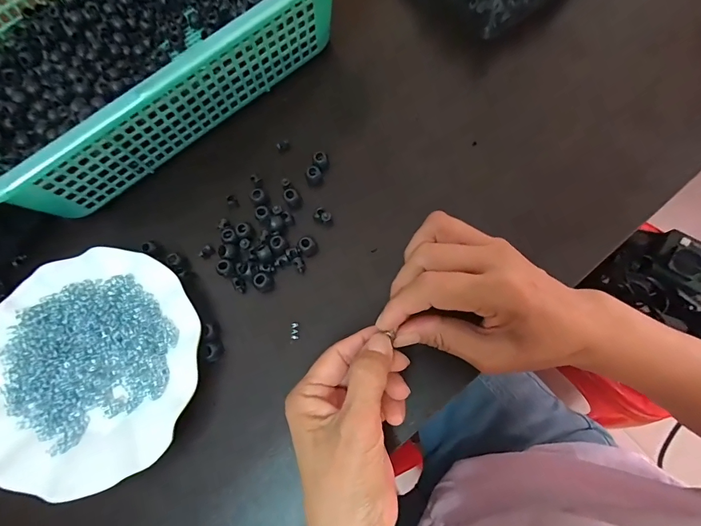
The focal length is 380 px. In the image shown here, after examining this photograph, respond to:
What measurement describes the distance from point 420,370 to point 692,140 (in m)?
0.31

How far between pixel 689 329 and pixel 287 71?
0.63 meters

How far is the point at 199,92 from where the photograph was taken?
32.0 cm

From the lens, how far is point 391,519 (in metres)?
0.22

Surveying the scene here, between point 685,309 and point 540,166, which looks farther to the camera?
point 685,309

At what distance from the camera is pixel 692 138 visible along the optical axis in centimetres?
32.8

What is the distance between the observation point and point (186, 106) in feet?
1.05

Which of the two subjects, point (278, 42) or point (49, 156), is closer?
point (49, 156)

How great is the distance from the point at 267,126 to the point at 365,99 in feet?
0.41

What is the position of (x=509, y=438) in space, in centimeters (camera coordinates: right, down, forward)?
(16.9, 18.7, 39.9)

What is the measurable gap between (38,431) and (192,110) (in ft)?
0.94

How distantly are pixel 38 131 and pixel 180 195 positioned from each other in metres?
0.14

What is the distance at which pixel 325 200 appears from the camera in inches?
13.87

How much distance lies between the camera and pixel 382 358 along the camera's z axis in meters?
0.22

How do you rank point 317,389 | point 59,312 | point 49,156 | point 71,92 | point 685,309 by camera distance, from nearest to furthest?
point 317,389 < point 49,156 < point 59,312 < point 71,92 < point 685,309

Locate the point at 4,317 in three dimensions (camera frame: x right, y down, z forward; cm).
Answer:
(-28.6, 4.5, 31.1)

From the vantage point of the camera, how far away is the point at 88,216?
1.189 ft

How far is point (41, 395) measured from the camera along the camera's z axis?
29.5 centimetres

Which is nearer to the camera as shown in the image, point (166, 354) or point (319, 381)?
point (319, 381)

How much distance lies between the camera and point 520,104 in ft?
1.22

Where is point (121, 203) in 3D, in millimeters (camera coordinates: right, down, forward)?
(-224, -58, 366)

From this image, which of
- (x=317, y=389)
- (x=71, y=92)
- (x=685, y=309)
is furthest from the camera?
(x=685, y=309)

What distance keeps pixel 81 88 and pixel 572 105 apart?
0.46 m
